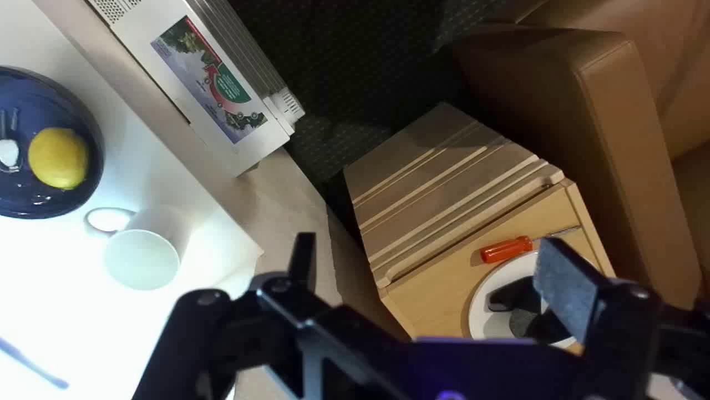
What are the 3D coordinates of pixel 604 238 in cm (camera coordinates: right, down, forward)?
(58.4, 8.4, 95.2)

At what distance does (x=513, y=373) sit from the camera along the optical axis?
0.09 metres

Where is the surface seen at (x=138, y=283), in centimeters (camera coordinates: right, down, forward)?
(-30.5, 11.5, 57.3)

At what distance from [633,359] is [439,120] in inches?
47.14

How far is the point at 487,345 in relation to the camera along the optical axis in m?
0.10

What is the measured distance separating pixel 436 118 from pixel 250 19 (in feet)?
2.09

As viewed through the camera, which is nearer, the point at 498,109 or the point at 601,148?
the point at 601,148

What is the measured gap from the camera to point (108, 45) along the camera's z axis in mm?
612

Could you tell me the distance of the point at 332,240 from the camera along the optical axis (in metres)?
1.19

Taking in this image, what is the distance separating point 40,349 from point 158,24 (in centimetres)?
56.2

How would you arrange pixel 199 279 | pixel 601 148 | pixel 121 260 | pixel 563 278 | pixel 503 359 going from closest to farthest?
pixel 503 359 < pixel 563 278 < pixel 121 260 < pixel 199 279 < pixel 601 148

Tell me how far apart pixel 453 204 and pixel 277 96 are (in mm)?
406

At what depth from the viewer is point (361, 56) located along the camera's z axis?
4.311 feet

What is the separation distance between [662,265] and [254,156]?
2.764 feet

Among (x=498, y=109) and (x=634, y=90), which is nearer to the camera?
(x=634, y=90)

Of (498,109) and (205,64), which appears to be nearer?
(205,64)

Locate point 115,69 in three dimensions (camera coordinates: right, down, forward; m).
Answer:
(-0.343, -0.189, 0.581)

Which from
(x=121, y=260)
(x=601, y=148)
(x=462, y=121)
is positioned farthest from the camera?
(x=462, y=121)

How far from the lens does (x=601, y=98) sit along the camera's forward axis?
0.67 m

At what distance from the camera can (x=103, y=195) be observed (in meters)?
0.59

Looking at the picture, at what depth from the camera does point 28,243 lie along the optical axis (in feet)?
1.93

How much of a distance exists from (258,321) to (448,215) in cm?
73.6

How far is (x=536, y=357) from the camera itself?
0.302 ft
